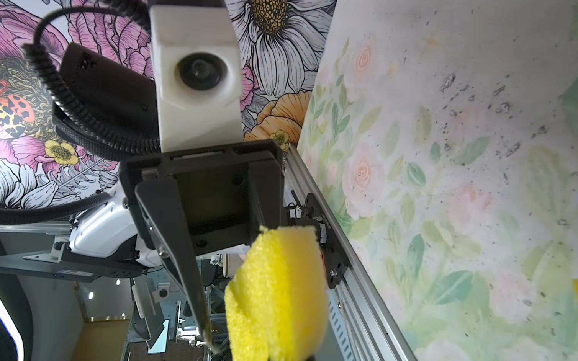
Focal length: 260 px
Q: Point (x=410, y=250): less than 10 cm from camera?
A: no
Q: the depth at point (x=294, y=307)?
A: 7.8 cm
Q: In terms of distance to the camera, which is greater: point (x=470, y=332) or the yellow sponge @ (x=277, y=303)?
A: point (x=470, y=332)
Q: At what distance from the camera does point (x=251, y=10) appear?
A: 56.6 cm
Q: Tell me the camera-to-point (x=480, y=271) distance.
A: 22.3 cm
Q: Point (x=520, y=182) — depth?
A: 20.5 cm
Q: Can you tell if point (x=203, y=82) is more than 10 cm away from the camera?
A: yes
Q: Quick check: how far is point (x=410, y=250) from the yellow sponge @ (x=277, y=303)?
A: 27.0 cm
